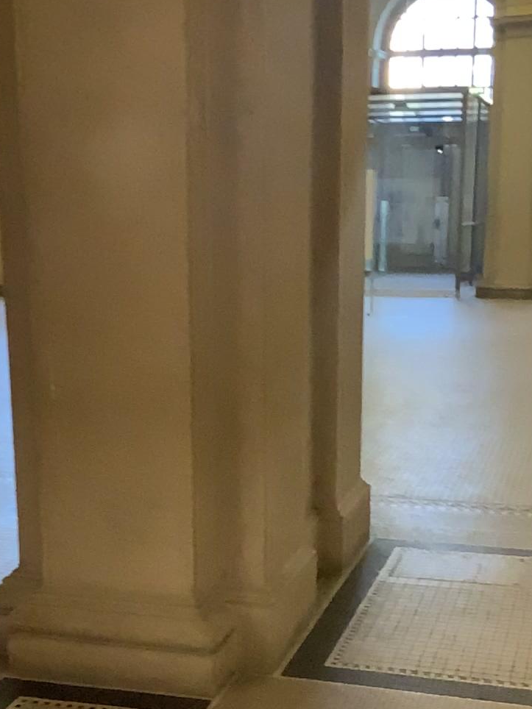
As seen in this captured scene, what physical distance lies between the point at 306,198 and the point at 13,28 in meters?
1.06

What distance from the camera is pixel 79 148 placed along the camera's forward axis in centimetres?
359

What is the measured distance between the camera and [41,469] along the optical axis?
3763 millimetres

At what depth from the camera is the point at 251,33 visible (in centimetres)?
381

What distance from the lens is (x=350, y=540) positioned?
455 centimetres

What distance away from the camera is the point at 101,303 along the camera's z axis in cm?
363

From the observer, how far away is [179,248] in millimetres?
3617

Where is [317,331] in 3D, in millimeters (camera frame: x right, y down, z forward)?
(178, -78, 4073)

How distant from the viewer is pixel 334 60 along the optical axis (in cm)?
394

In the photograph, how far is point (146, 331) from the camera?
3622 millimetres

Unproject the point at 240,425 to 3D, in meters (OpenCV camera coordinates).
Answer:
(-0.09, 0.24, 3.90)

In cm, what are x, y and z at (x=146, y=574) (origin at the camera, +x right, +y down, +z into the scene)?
(-38, 70, 372)

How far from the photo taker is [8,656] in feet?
12.1
